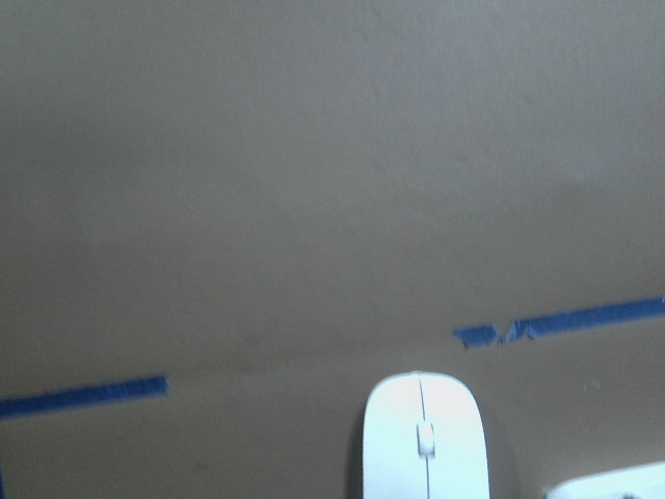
Question: Where along the depth axis is the spot at pixel x=375, y=70, counting from the camera? A rough figure will do. Use a full sentence.
Answer: Relative to the camera, the spot at pixel x=375, y=70 sits at a depth of 24 cm.

Question: How far does the camera sit from the spot at pixel x=22, y=190? A rough figure will do. Use a full sentence.
Answer: The photo places the spot at pixel x=22, y=190 at a depth of 24 cm.

Question: Not the pixel distance, the real one: how far is the spot at pixel x=614, y=247 from the spot at pixel x=402, y=134? A rough figure will do. Use a full sentence.
Answer: The distance of the spot at pixel x=614, y=247 from the spot at pixel x=402, y=134 is about 12 cm.

Question: i need the depth for the spot at pixel x=75, y=377
A rough figure will do. Use a full sentence.
Answer: The spot at pixel x=75, y=377 has a depth from the camera of 24 cm.

Question: How far would I have to move to get from the spot at pixel x=375, y=70 to the spot at pixel x=138, y=188 in a straight line? A rough figure will do. Use a full sentence.
Answer: The distance of the spot at pixel x=375, y=70 from the spot at pixel x=138, y=188 is about 13 cm.

Question: Estimate the camera's range to the spot at pixel x=138, y=188. A rough figure will do. Use a full sentence.
Answer: The distance from the camera to the spot at pixel x=138, y=188 comes out to 24 cm.

Question: Checking: how far is the spot at pixel x=75, y=377 from the spot at pixel x=550, y=225? A rough figure will do. Use a full sentence.
Answer: The spot at pixel x=550, y=225 lies at a distance from the spot at pixel x=75, y=377 of about 25 cm.

